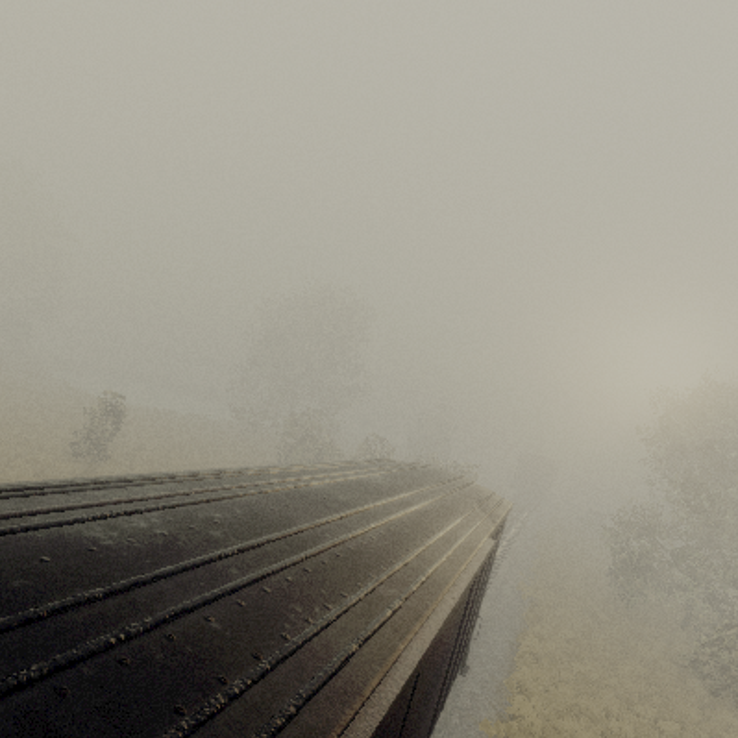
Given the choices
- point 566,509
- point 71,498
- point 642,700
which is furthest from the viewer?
point 566,509

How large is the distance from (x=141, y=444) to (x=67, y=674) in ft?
109

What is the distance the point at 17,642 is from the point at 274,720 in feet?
3.69

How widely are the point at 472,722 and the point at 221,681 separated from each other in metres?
12.8

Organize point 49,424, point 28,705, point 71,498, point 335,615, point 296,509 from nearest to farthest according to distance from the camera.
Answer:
1. point 28,705
2. point 335,615
3. point 71,498
4. point 296,509
5. point 49,424

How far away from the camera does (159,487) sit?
5.64 m

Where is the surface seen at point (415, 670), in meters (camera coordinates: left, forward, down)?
(-0.30, 3.77, 1.97)

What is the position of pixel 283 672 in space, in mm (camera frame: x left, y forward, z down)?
(440, 2982, 1574)

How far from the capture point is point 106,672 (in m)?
2.38

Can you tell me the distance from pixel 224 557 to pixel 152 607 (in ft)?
3.16

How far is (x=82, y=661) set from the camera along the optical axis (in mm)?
2378

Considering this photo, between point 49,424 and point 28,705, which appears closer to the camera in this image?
point 28,705

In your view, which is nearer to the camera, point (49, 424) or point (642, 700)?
point (642, 700)

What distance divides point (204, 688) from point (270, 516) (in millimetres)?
2746

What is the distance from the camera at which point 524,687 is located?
16191 millimetres

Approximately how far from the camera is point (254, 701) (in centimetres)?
265

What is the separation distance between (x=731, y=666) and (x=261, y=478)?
20.7 meters

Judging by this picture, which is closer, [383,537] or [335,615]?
[335,615]
